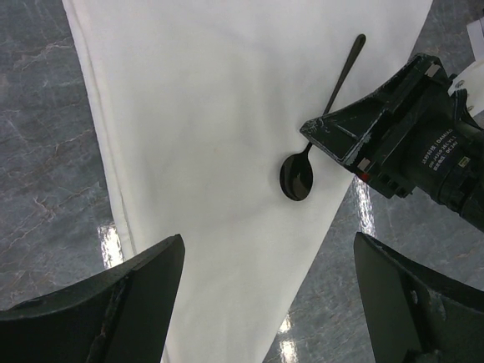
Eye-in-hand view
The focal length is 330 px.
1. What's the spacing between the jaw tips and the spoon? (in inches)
7.3
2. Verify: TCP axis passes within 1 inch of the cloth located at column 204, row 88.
nope
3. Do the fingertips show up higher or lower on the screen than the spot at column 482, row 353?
higher
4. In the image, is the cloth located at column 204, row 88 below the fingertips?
nope
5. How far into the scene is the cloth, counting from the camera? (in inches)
12.3
